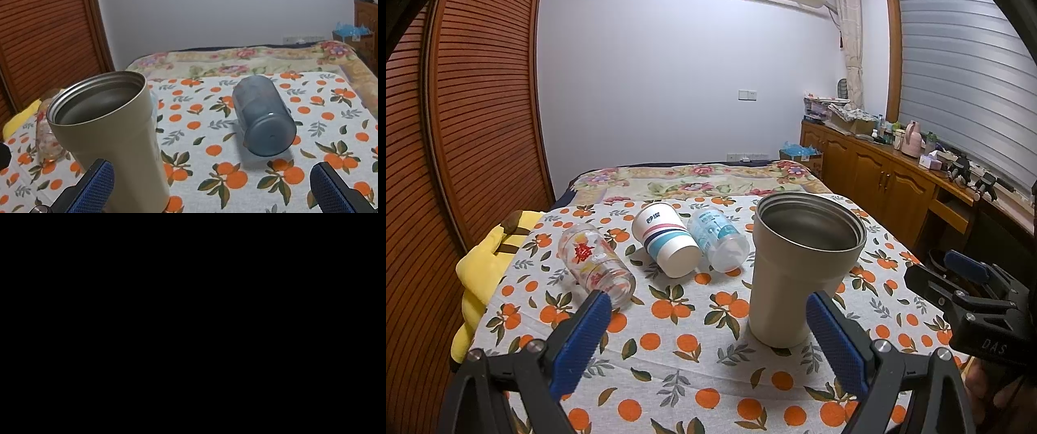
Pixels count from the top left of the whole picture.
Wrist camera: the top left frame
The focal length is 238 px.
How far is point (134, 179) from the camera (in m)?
0.179
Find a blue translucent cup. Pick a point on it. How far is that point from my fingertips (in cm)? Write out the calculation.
Where the fingertips would meet: at (214, 158), depth: about 12.9 cm
Blue translucent cup: at (263, 115), depth: about 26.1 cm
Ahead = object depth - fingertip depth = 26.1 - 12.9 = 13.2 cm
Right of the fingertips: about 5.6 cm
Down from the fingertips: about -1.1 cm
Total distance = sqrt(ahead^2 + right^2 + down^2) = sqrt(13.2^2 + 5.6^2 + (-1.1)^2) = 14.4 cm
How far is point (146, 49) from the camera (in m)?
2.404
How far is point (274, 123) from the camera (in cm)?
25.5
